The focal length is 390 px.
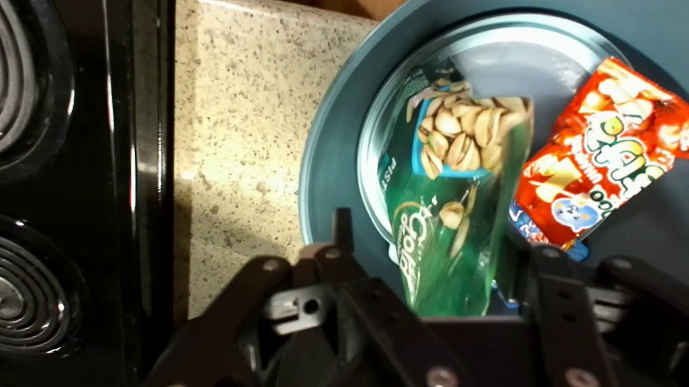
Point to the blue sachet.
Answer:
(525, 222)

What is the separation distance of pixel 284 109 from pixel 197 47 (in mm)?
90

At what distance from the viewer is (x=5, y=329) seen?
40.8 centimetres

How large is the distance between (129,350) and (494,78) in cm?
44.1

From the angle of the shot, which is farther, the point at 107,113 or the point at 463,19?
the point at 107,113

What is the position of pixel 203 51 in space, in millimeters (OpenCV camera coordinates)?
(-125, -124, 344)

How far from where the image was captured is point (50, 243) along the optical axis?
36.9cm

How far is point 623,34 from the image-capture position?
26.3cm

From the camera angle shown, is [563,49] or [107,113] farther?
[107,113]

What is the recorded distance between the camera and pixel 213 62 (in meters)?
0.35

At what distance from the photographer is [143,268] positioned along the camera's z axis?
0.38 metres

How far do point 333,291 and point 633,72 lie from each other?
27.0 centimetres

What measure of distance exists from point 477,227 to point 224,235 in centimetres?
31.8

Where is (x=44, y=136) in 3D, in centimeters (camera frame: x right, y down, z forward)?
(-24.8, -4.8, 32.4)

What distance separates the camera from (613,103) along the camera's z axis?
0.28 m

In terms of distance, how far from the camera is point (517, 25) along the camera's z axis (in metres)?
0.27

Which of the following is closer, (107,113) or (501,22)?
(501,22)

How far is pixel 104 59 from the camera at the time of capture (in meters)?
0.30

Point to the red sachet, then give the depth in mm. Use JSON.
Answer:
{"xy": [597, 150], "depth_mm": 293}

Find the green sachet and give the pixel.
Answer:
(452,231)
